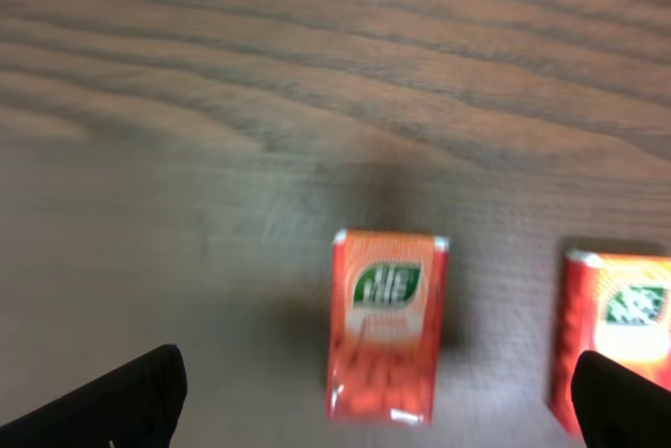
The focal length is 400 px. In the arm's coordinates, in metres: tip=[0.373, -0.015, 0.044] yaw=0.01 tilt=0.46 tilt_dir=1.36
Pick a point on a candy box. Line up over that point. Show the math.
Candy box: at (388, 273)
Going straight down, the gripper lands at: (366, 334)
Gap right in the picture ≈ 0.006 m
Gap up in the picture ≈ 0.020 m
Picture right, in the arm's axes = (cos(yaw), sin(yaw)) = (cos(0.01), sin(0.01)) = (1.000, 0.010)
Picture up, in the arm's axes = (-sin(yaw), cos(yaw)) = (-0.010, 1.000)
Move = gap right · picture right + gap up · picture up = 0.006 · (1.000, 0.010) + 0.020 · (-0.010, 1.000) = (0.006, 0.020) m
Target = tip + move = (0.373, -0.015) + (0.006, 0.020) = (0.379, 0.005) m
Length of the move = √(0.006² + 0.020²) = 0.021 m
Already lined up (within 0.02 m)? 0.021 ≥ 0.02, so no
